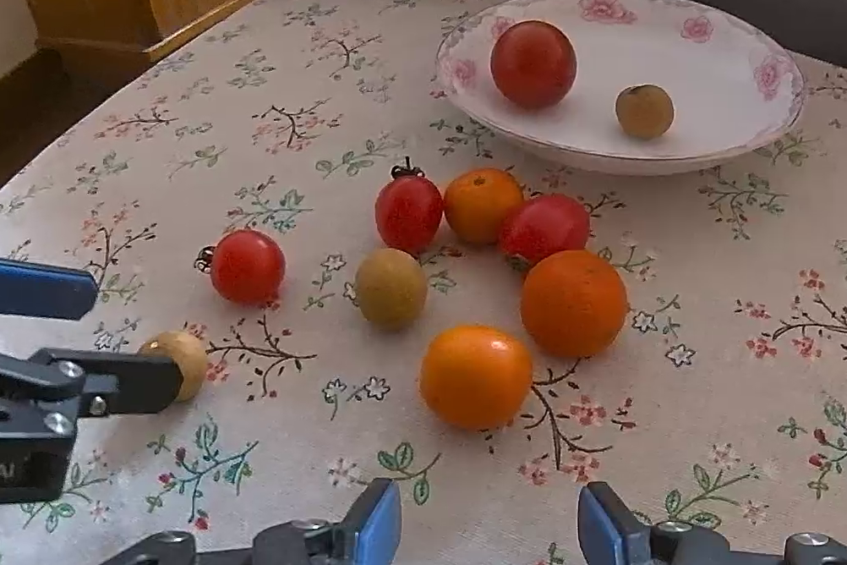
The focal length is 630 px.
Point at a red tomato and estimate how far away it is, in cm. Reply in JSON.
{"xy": [531, 57], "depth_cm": 26.9}
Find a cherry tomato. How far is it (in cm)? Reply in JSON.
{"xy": [408, 205], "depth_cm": 23.2}
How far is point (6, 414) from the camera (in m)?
0.103
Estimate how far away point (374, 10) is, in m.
0.399
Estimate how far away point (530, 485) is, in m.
0.185
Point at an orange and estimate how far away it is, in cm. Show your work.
Location: (474, 370)
Endpoints: (423, 360), (526, 394)
Size in pixels = √((526 - 423)² + (394 - 360)²) = 108 px
Real size ≈ 3.2 cm
Depth = focal length × real size / size in pixels = 630 × 3.2 / 108 = 18.7 cm
